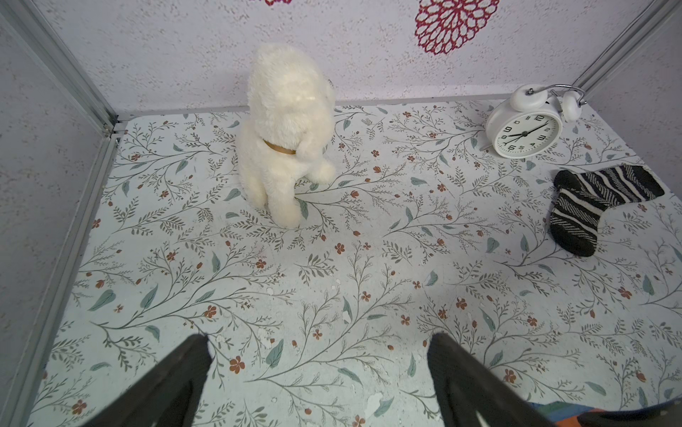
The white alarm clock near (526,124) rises 12.5 cm from the work surface.
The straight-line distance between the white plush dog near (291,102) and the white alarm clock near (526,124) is 43.9 cm.
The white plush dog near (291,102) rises 21.2 cm from the work surface.
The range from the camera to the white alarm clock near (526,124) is 42.9 cm.
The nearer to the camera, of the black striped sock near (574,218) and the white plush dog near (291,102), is the white plush dog.
